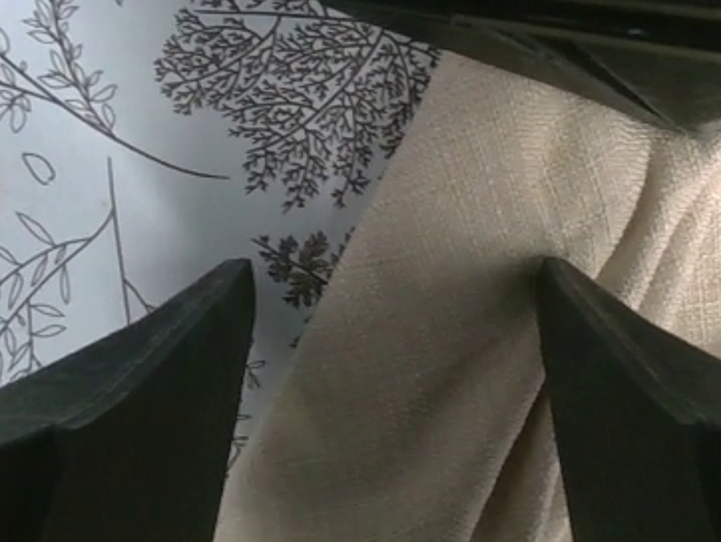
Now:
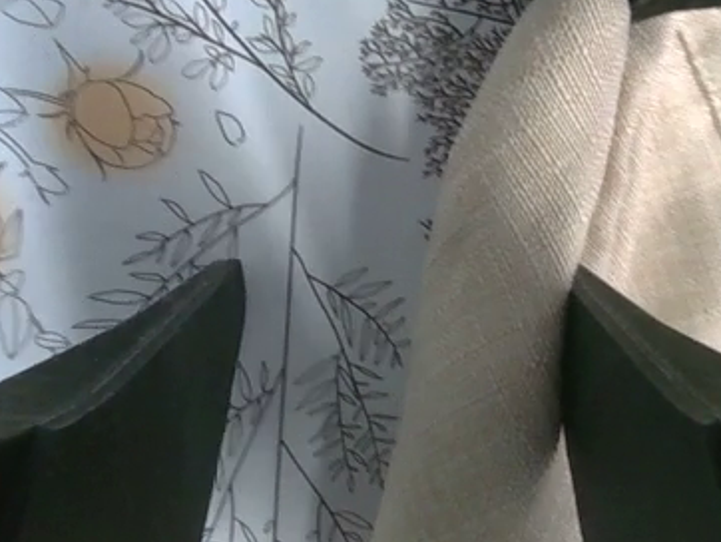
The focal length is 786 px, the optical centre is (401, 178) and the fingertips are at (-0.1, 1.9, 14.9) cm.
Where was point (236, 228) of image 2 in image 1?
[64, 264]
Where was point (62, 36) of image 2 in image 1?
out of view
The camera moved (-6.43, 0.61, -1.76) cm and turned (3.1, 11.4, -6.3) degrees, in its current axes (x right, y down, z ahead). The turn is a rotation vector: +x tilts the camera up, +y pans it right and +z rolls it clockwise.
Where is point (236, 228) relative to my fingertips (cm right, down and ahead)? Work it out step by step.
Match in image 1: (64, 264)
Lens distortion: small
Corrected for the turn = (64, 264) rotated by (-3.1, -11.4, 6.3) degrees = (-156, 269)
Parallax in x = -156 - 236 = -392 px
Pixels from centre = -156 - 401 = -557 px
Depth = (focal length · move right - pixels from centre · move ahead) / parallax = (786 · (-6.43) - (-557) · (-1.76)) / (-392) = (-5053.98 - 980.32) / (-392) = -6034.3 / (-392) = 15.4 cm
Right of the camera = (x - centre x) · depth / focal length = (236 - 401) · 15.4 / 786 = -3.2 cm
Down from the camera = (y - centre y) · depth / focal length = (228 - 178) · 15.4 / 786 = 1.0 cm
Offset = (right, down, depth) - fingertips = (-3.2, 1.0, 15.4) - (-0.1, 1.9, 14.9) = (-3.1, -0.9, 0.5) cm
Between the fingers? maybe
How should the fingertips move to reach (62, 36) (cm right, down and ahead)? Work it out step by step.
Match in image 1: out of view, so can't triangulate
Depth by eye ≈ 14.1 cm
Right of the camera = (x - centre x) · depth / focal length = (62 - 401) · 14.1 / 786 = -6.1 cm
Down from the camera = (y - centre y) · depth / focal length = (36 - 178) · 14.1 / 786 = -2.5 cm
Offset = (right, down, depth) - fingertips = (-6.1, -2.5, 14.1) - (-0.1, 1.9, 14.9) = (-6.0, -4.4, -0.8) cm
Between the fingers? no
